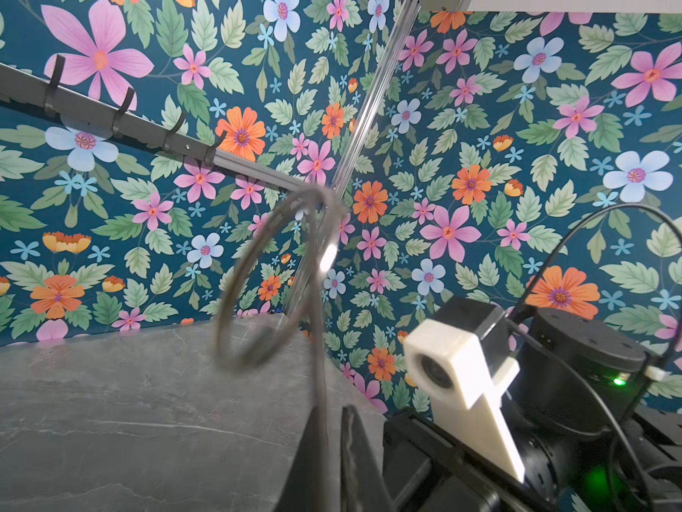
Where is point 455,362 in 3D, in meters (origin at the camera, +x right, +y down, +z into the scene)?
(0.051, 0.045, 0.128)

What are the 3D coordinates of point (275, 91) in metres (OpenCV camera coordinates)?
(-0.147, -0.341, 0.635)

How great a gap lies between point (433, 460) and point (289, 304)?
85.7cm

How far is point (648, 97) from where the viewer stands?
524mm

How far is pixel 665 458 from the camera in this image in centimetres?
20.0

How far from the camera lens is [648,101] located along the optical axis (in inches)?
20.61

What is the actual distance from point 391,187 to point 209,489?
727 mm

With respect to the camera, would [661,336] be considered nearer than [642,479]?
No

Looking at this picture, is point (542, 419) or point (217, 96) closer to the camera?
point (542, 419)

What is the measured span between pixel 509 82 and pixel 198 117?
2.209ft

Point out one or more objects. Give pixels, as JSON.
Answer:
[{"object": "keyring", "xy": [319, 354]}]

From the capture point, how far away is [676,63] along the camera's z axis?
0.51m

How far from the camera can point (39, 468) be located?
35.0 centimetres

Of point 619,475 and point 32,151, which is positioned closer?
point 619,475

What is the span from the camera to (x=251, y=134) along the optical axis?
64.4 cm

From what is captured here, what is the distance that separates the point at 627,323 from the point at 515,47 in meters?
0.58

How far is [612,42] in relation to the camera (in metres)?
0.56

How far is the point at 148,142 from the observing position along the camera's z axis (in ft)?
1.58
